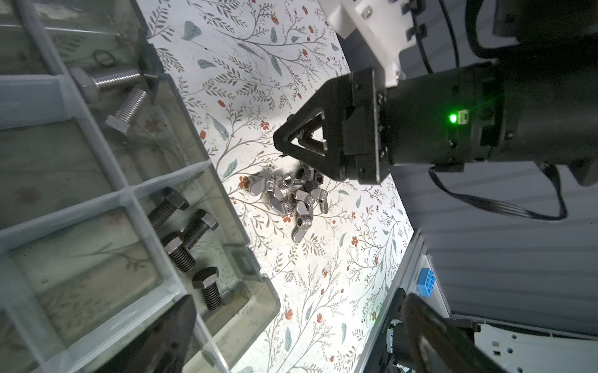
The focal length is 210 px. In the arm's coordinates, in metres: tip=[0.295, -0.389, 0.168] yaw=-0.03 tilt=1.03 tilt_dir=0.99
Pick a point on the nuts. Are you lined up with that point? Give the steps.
Nuts: at (293, 193)
Where the gripper would land if lowered vertically: (200, 290)
Offset right in the picture ≈ 0.118 m
Offset up in the picture ≈ 0.114 m
Picture right, in the arm's axes = (cos(yaw), sin(yaw)) = (cos(-0.03), sin(-0.03)) = (1.000, -0.030)
Picture up, in the arm's axes = (-sin(yaw), cos(yaw)) = (0.030, 1.000)
Move = offset right × picture right + offset up × picture up = 0.118 × (1.000, -0.030) + 0.114 × (0.030, 1.000) = (0.121, 0.110) m
Target = tip + move = (0.295, -0.389) + (0.121, 0.110) = (0.416, -0.279) m
Length of the move = √(0.121² + 0.110²) = 0.164 m
Lined up (within 0.02 m)? 0.164 ≥ 0.02, so no
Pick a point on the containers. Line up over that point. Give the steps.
Containers: at (125, 193)
Where the gripper would land if lowered vertically: (200, 290)
Offset right in the picture ≈ -0.068 m
Offset up in the picture ≈ 0.060 m
Picture right, in the arm's axes = (cos(yaw), sin(yaw)) = (cos(-0.03), sin(-0.03)) = (1.000, -0.030)
Picture up, in the arm's axes = (-sin(yaw), cos(yaw)) = (0.030, 1.000)
Move = offset right × picture right + offset up × picture up = -0.068 × (1.000, -0.030) + 0.060 × (0.030, 1.000) = (-0.066, 0.062) m
Target = tip + move = (0.295, -0.389) + (-0.066, 0.062) = (0.229, -0.327) m
Length of the move = √((-0.066)² + 0.062²) = 0.091 m
Lined up already (within 0.02 m)? 0.091 ≥ 0.02, so no
